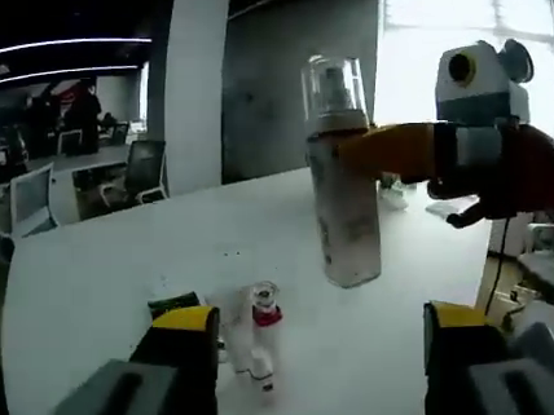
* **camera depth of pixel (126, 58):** 433 cm
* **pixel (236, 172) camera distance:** 397 cm
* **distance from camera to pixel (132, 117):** 488 cm
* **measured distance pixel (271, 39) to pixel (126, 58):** 342 cm
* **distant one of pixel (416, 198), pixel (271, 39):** pixel (271, 39)
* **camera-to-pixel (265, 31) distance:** 304 cm
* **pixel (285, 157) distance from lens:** 328 cm
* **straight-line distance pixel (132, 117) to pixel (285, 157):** 372 cm
